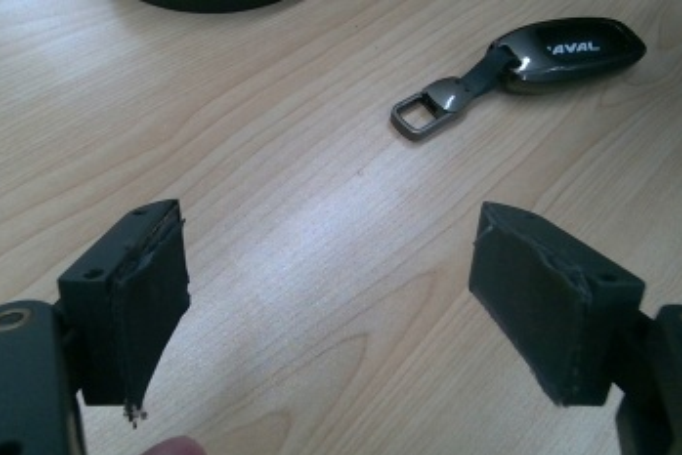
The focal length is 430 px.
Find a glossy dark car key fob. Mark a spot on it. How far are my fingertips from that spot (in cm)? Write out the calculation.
Where the fingertips would meet: pixel (321, 216), depth ≈ 10.8 cm
Glossy dark car key fob: pixel (557, 53), depth ≈ 21.2 cm
Ahead = object depth - fingertip depth = 21.2 - 10.8 = 10.4 cm
Right of the fingertips ≈ 12.3 cm
Down from the fingertips ≈ -8.7 cm
Straight-line distance = sqrt(ahead^2 + right^2 + down^2) = sqrt(10.4^2 + 12.3^2 + (-8.7)^2) = 18.3 cm
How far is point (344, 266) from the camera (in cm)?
17.1
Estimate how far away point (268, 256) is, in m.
0.17
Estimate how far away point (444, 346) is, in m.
0.16
